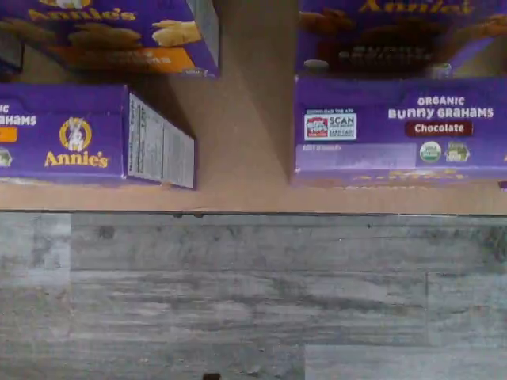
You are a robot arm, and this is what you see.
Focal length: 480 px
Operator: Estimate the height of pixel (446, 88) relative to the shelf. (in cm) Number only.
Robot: 20.4
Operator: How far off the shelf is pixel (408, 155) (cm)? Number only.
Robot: 20.3
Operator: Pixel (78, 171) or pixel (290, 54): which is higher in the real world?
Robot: pixel (78, 171)
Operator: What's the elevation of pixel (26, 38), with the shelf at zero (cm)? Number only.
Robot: 9.8
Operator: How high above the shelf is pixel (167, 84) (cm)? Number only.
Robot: 0.0
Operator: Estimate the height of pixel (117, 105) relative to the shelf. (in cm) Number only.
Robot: 20.1
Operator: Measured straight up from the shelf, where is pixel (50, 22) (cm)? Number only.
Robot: 13.0
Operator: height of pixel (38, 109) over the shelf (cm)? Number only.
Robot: 20.1
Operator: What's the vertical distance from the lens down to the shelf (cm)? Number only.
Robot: 43.2
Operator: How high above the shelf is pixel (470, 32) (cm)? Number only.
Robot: 10.3
